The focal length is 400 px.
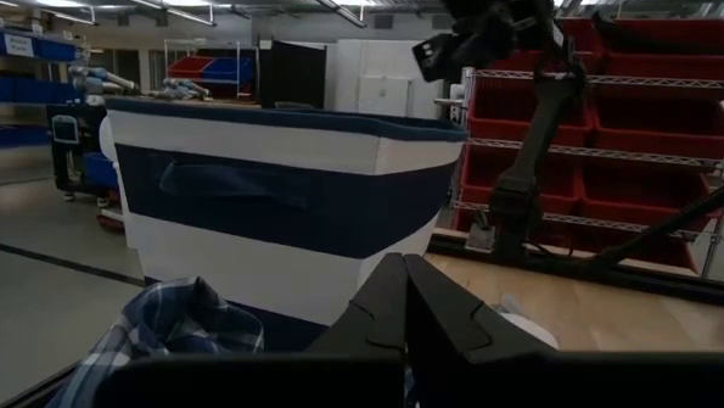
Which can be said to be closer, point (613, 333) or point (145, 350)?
point (145, 350)

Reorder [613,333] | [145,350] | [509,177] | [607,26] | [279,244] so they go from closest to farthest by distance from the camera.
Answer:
[145,350] < [279,244] < [613,333] < [509,177] < [607,26]

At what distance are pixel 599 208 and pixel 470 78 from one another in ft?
2.819

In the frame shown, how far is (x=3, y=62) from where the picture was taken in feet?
12.032

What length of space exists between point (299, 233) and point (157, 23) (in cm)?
563.7

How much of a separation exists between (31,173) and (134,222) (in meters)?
4.542

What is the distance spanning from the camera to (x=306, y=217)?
11.68 inches

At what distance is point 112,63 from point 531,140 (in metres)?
5.497

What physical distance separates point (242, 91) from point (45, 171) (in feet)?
6.893

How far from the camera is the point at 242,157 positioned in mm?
289

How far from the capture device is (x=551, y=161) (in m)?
1.911

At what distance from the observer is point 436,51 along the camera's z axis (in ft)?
1.770

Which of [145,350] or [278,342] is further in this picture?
[278,342]

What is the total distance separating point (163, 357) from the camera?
0.118ft

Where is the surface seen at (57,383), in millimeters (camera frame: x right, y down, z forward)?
(-259, 152, 338)

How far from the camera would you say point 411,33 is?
467.4 centimetres

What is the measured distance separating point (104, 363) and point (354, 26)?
5033 millimetres

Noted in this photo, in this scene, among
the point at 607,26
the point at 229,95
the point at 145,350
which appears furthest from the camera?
the point at 229,95

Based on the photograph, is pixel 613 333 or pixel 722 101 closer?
pixel 613 333

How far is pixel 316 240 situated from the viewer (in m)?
0.300

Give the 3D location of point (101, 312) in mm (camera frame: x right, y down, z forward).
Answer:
(-1159, 482, 1763)

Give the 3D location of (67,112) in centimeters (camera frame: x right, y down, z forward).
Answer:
(-226.3, -70.2, 305.7)

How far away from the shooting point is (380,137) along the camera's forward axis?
0.855 ft
